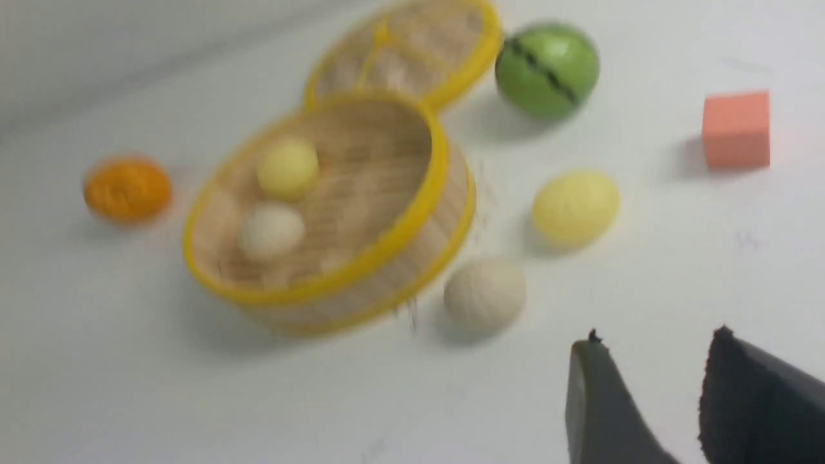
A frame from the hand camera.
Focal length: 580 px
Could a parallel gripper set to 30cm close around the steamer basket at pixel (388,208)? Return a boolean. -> true
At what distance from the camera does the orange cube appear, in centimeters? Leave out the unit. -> 33.1
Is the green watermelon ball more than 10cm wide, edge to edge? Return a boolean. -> false
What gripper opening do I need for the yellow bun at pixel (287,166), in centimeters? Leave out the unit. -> 6.0
